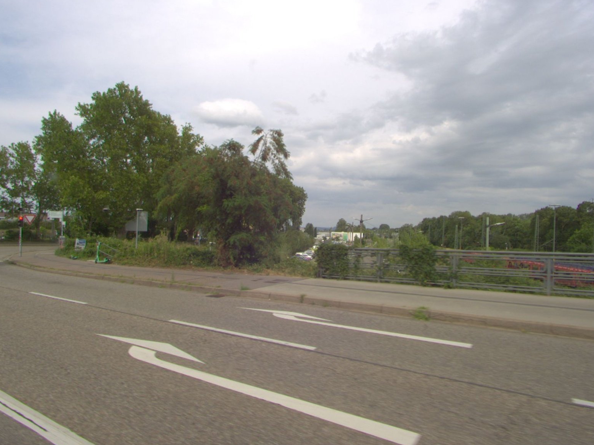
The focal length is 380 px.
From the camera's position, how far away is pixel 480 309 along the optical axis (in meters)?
7.85

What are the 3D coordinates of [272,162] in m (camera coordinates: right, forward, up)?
(-1.12, 16.77, 2.56)

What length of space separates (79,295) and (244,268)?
756 cm

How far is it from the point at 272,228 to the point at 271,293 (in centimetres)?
643

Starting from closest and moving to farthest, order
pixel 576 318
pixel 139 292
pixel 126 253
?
1. pixel 576 318
2. pixel 139 292
3. pixel 126 253

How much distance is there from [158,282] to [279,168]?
7.12 metres

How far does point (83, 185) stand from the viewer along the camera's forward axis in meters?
42.9

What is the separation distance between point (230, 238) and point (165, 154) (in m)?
37.1

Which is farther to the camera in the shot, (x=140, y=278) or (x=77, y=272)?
(x=77, y=272)

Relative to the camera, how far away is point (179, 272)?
49.2ft

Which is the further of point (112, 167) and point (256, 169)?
point (112, 167)

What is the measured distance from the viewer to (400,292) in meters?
9.97

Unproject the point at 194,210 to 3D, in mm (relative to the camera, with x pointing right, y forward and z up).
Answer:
(-4706, 17150, 545)

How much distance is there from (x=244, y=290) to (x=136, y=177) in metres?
40.7

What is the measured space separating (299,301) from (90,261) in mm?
16498

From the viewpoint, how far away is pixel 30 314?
23.4 feet

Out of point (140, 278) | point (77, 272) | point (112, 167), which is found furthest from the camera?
point (112, 167)

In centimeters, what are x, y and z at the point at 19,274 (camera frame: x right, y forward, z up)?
(-1109, 1465, -202)

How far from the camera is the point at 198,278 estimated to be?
13025mm

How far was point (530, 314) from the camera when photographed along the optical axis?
7405 mm

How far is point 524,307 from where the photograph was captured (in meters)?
8.10

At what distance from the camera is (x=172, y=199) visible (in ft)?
55.7

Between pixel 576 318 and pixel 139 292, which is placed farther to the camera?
pixel 139 292
